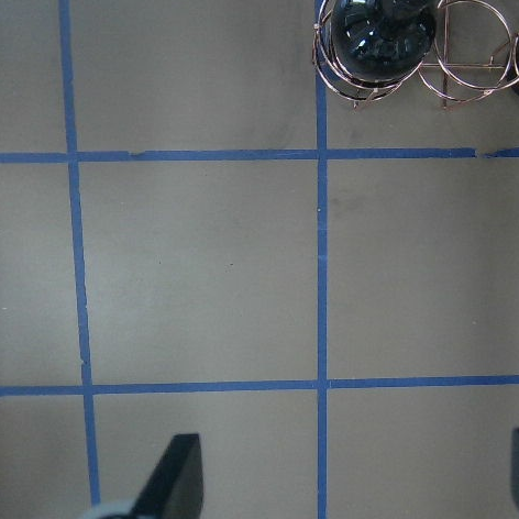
Input: Which side of the fingers is the wine bottle near (x=382, y=29) on, and how far over?
Output: Right 29 millimetres.
Input: Forward gap along the gripper's axis between gripper tips and the wine bottle near (x=382, y=29)?
Output: 172 millimetres.
